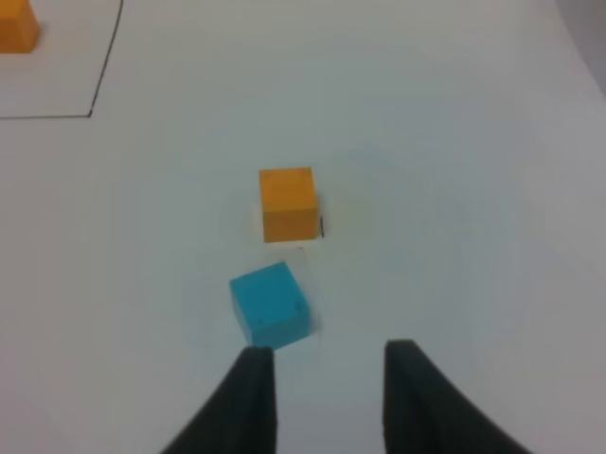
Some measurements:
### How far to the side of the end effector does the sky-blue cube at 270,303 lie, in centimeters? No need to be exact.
left 2 cm

